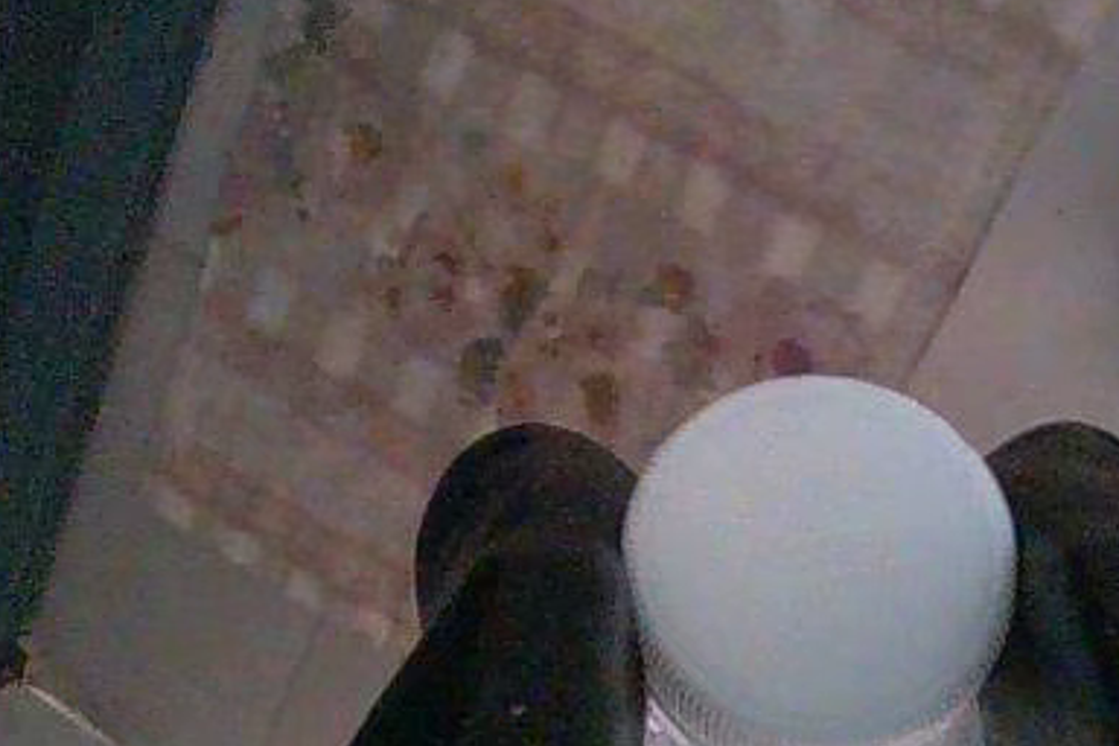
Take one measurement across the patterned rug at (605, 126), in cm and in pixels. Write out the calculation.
Physical size ≈ 40.3 cm
Edges: (277, 17), (974, 250)
Size in the image = √((974 − 277)² + (250 − 17)²) = 735 px
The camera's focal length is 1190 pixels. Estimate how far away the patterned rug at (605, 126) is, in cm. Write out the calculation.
Distance = focal length × physical size / size in the image = 1190 × 40.3 / 735 = 65.2 cm
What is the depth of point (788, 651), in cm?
7.9
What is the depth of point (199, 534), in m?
0.770
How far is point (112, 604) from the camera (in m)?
0.803
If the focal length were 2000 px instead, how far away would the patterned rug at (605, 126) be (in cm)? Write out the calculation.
Distance = focal length × physical size / size in the image = 2000 × 40.3 / 735 = 109.7 cm
